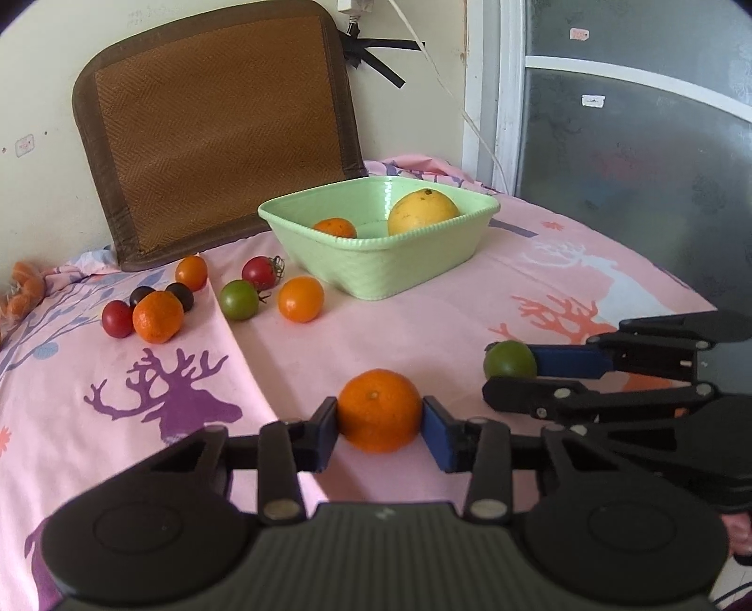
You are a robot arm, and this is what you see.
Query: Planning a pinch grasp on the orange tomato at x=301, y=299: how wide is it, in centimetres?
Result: 3.2 centimetres.
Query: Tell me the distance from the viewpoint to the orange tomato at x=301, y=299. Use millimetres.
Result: 222 millimetres.
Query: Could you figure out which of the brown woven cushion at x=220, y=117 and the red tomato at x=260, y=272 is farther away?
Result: The brown woven cushion.
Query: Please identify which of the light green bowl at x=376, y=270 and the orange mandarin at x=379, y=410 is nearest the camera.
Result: The orange mandarin.
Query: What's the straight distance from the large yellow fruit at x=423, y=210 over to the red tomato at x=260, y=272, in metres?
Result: 0.137 metres.
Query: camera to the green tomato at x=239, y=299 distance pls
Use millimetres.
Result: 226 millimetres.
